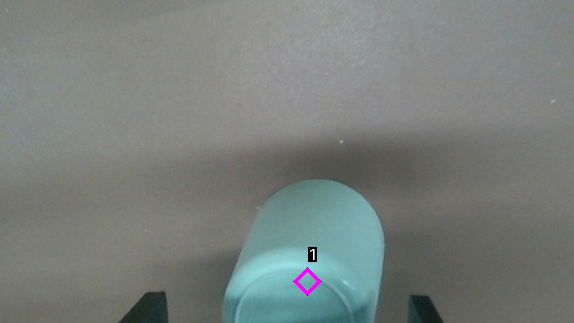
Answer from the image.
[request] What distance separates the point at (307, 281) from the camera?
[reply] I'd say 5.6 in.
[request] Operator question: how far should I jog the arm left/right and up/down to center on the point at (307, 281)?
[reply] Adjust 0.3 in right and 0.7 in up.
